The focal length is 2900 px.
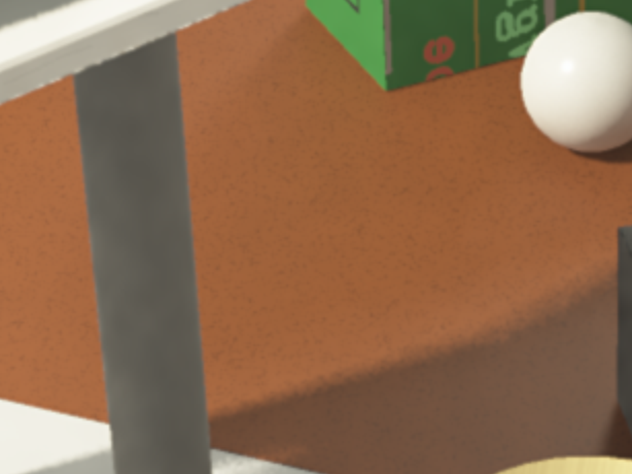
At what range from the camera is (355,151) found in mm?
903

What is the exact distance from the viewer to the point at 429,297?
0.833m

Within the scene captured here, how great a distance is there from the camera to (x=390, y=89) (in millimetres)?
932

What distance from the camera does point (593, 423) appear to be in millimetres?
779

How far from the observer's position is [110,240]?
1.856 ft
